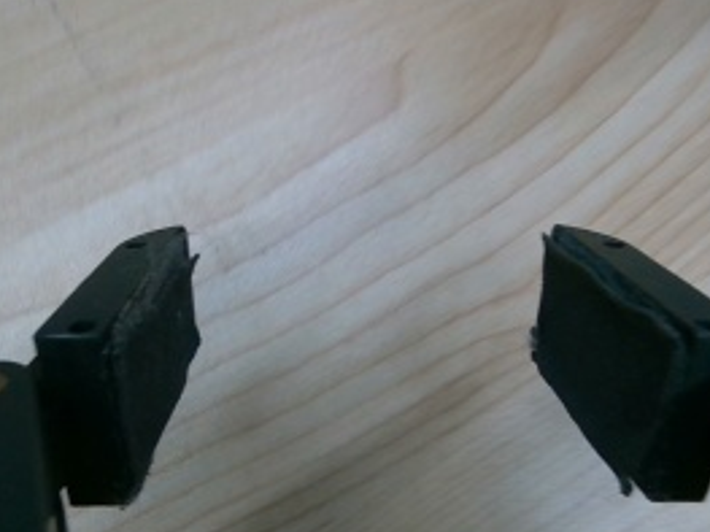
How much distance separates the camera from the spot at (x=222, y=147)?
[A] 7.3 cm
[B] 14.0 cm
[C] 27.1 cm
[B]
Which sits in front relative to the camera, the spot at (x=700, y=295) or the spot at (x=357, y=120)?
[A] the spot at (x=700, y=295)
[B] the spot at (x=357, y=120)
[A]
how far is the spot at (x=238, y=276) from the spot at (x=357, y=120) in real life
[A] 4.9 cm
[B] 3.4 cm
[A]
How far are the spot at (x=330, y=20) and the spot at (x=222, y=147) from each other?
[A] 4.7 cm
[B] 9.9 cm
[A]
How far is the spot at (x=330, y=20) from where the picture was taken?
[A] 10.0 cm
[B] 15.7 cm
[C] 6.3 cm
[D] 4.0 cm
[B]
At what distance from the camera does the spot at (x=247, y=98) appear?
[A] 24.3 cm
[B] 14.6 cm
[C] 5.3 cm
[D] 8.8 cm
[B]
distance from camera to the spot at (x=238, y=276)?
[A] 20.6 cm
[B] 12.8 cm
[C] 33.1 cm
[B]
